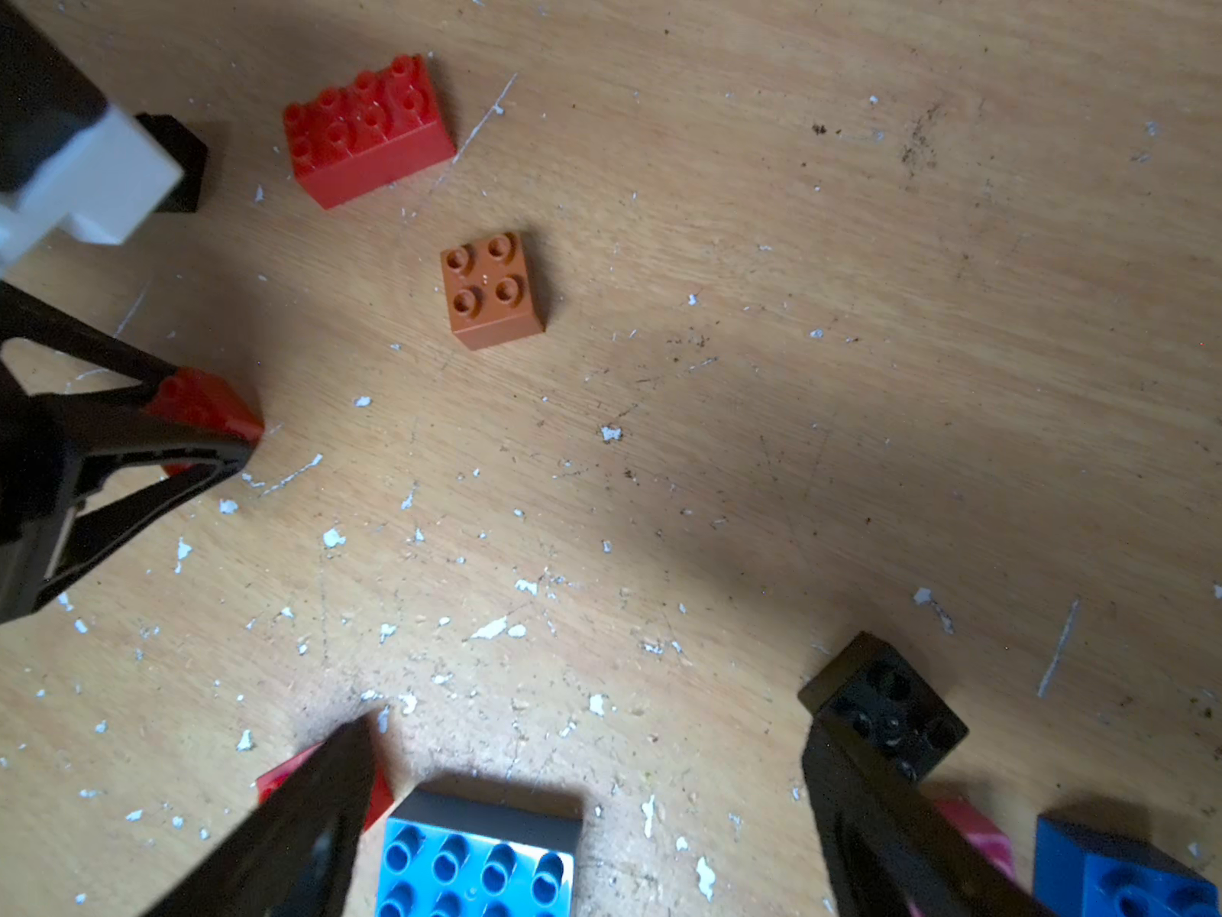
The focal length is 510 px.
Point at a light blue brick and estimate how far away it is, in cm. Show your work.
Location: (479, 862)
Edges: (383, 851), (575, 869)
Apparent size = √((575 − 383)² + (869 − 851)²) = 193 px
True size ≈ 6.2 cm
Depth = focal length × true size ÷ apparent size = 510 × 6.2 ÷ 193 = 16.4 cm
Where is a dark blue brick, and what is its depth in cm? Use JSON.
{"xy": [1118, 873], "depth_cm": 14.0}
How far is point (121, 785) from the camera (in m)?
0.20
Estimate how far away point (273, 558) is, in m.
0.21
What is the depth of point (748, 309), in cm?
19.4
